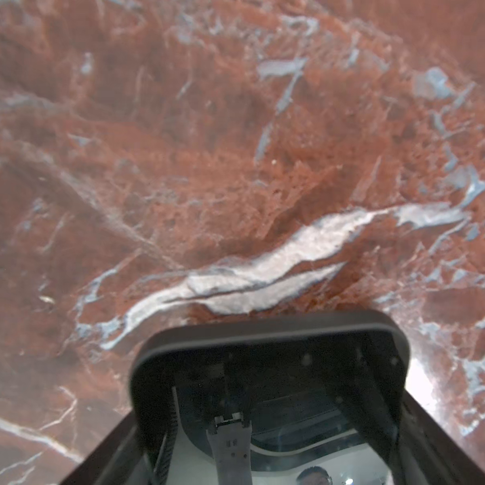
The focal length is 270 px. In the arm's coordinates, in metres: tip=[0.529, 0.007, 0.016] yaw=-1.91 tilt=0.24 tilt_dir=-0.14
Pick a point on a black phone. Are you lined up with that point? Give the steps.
Black phone: pixel (324, 427)
Going straight down, the gripper lands at: (278, 399)
Offset right in the image ≈ 0.015 m
Offset up in the image ≈ -0.003 m
Image right, in the arm's axes = (cos(yaw), sin(yaw)) = (cos(-1.91), sin(-1.91)) = (-0.333, -0.943)
Image up, in the arm's axes = (-sin(yaw), cos(yaw)) = (0.943, -0.333)
Move = offset right × image right + offset up × image up = 0.015 × (-0.333, -0.943) + (-0.003) × (0.943, -0.333) = (-0.008, -0.013) m
New position = tip + move = (0.529, 0.007) + (-0.008, -0.013) = (0.521, -0.006) m
Distance to move = √((-0.008)² + (-0.013)²) = 0.015 m
Lined up (within 0.02 m)? 0.015 < 0.02, so yes
